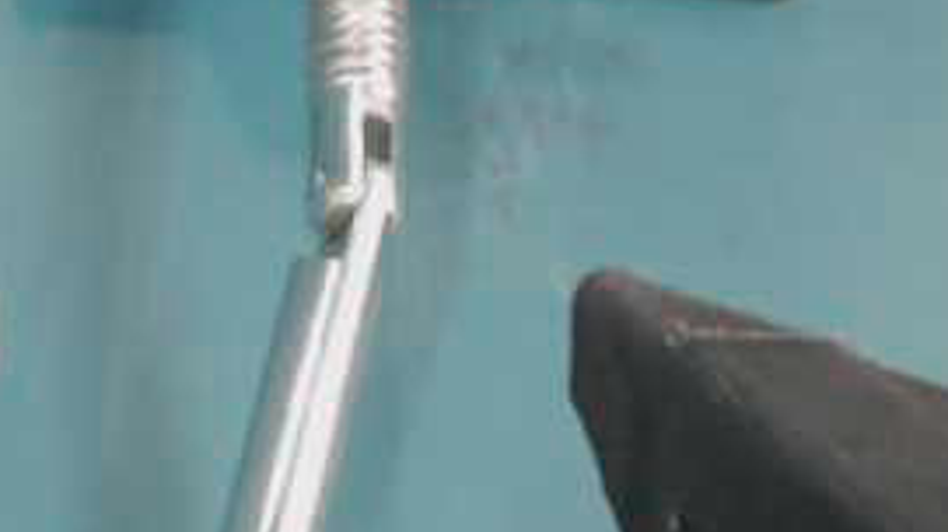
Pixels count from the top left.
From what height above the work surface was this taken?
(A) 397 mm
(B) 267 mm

B

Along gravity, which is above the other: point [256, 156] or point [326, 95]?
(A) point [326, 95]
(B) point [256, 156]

A

